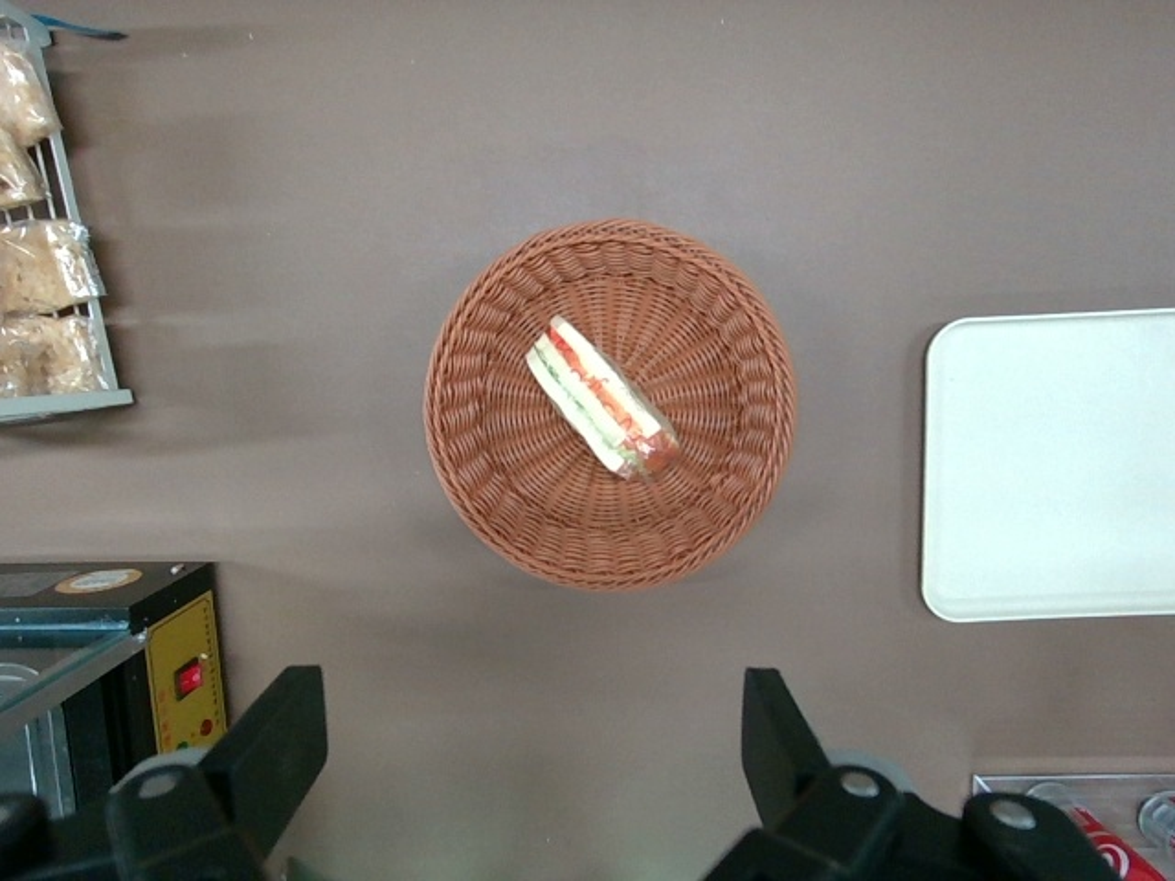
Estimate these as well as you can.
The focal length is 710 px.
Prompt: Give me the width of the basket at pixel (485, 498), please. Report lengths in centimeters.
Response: approximately 29.4 centimeters

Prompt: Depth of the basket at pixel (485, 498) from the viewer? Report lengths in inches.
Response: approximately 23.7 inches

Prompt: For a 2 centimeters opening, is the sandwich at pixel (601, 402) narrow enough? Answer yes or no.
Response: no

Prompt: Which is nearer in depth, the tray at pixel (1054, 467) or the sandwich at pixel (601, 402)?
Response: the sandwich

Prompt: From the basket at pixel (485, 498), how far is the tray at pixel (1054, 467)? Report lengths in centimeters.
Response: approximately 49.1 centimeters

